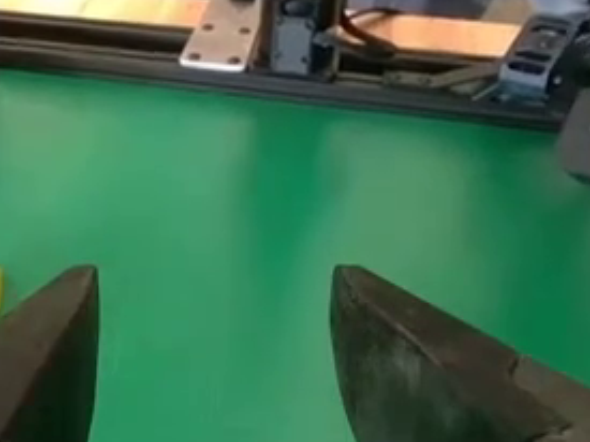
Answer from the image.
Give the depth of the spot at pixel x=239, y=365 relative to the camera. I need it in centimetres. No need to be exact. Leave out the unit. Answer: 32
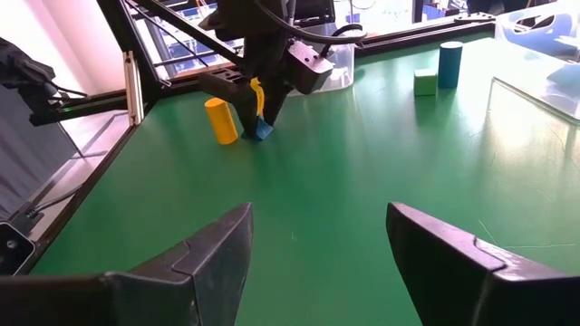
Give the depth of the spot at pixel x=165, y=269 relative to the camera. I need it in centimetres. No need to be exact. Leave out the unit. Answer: 6
